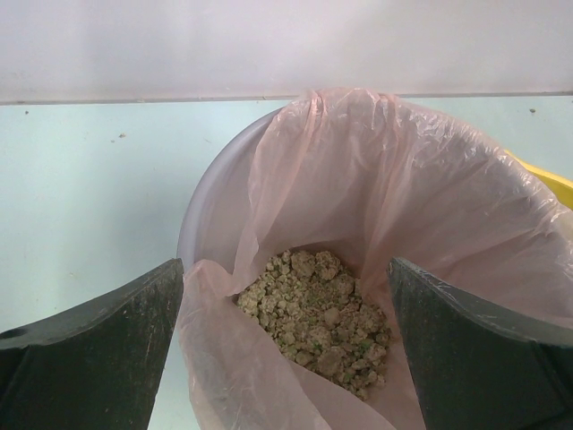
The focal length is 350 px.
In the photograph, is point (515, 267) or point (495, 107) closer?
point (515, 267)

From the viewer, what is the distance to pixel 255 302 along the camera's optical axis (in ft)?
1.16

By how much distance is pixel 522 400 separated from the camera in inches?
2.53

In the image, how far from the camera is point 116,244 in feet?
1.22

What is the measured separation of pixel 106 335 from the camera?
86 millimetres

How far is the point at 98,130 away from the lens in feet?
1.41

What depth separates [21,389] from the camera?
0.06 metres

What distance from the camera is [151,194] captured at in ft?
1.33

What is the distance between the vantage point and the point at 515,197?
0.21 m

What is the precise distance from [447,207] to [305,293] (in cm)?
17.3

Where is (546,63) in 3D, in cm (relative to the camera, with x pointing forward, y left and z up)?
(60.7, -45.0, 27.1)

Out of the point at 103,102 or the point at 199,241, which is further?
the point at 103,102

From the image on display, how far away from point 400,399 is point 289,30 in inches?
16.65

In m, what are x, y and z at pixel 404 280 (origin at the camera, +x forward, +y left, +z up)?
(0.127, -0.042, -0.023)

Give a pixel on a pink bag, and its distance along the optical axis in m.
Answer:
(430, 197), 0.249 m

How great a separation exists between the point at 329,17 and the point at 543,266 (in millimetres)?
374

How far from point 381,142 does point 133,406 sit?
0.634 ft

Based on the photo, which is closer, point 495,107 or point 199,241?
point 199,241
